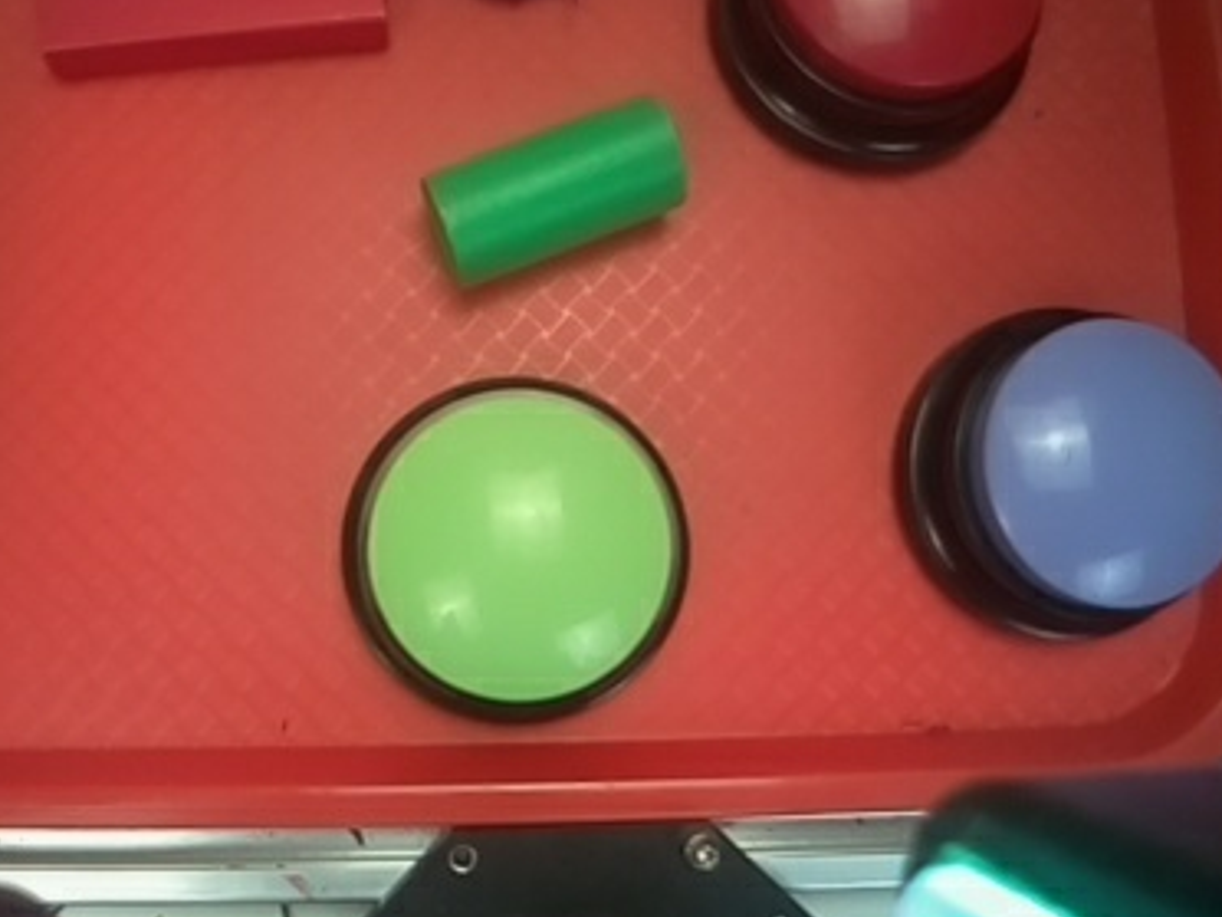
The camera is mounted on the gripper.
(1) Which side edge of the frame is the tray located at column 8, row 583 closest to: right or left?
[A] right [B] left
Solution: B
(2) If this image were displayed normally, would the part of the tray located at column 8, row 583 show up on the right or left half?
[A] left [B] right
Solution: A
